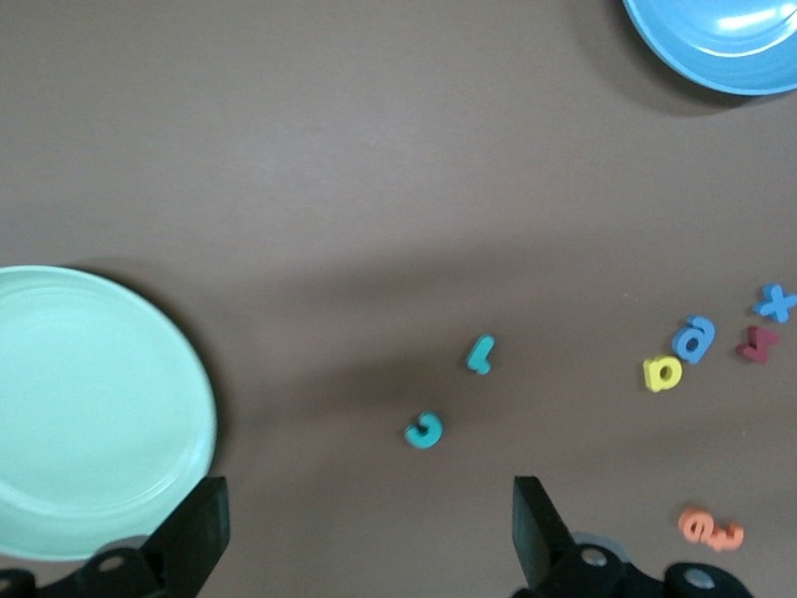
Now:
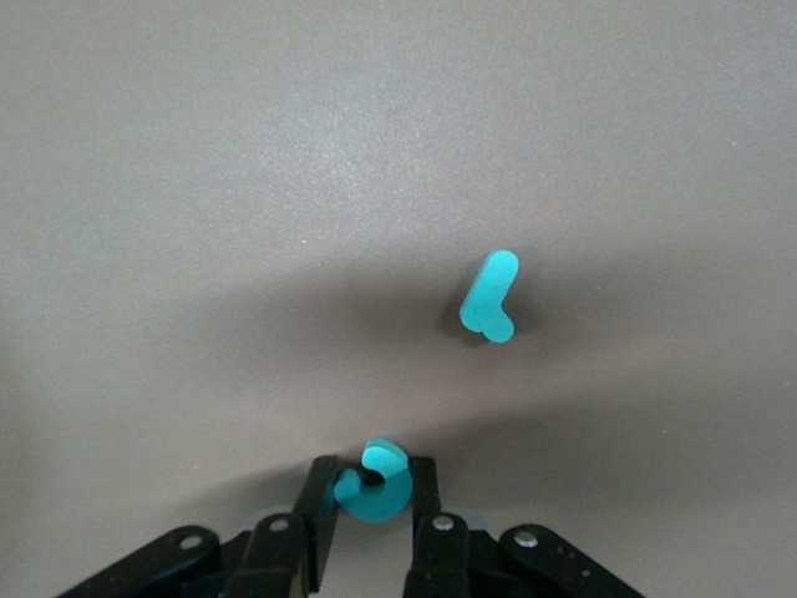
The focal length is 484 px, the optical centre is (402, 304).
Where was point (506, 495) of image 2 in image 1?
[480, 437]
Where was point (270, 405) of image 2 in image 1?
[381, 396]
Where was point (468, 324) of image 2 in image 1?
[470, 366]
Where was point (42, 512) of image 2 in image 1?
[272, 441]
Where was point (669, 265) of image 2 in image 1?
[554, 343]
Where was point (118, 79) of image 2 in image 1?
[328, 254]
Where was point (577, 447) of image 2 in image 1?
[511, 418]
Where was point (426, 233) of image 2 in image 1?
[455, 326]
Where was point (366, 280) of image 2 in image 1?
[428, 344]
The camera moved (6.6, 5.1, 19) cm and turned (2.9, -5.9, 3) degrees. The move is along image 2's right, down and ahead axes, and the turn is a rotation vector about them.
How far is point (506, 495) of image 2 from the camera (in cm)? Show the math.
Same point in image 1: (480, 437)
Lens distortion: small
Without the rotation = (480, 437) rotated by (-2.9, 5.9, -3) degrees = (542, 461)
Shift in x = 542 − 506 = 36 px
Pixels from centre = 542 − 402 = 140 px
Depth = (focal length × move right − pixels from centre × move ahead) / shift = (484 × 6.6 − 140 × 19) / 36 = (3194.4 − 2660) / 36 = 534.4 / 36 = 14.8 cm
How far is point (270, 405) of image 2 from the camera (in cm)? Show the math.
Same point in image 1: (381, 396)
Lens distortion: small
Without the rotation = (381, 396) rotated by (-2.9, 5.9, -3) degrees = (436, 421)
Shift in x = 436 − 270 = 166 px
Pixels from centre = 436 − 402 = 34 px
Depth = (focal length × move right − pixels from centre × move ahead) / shift = (484 × 6.6 − 34 × 19) / 166 = (3194.4 − 646) / 166 = 2548.4 / 166 = 15.4 cm
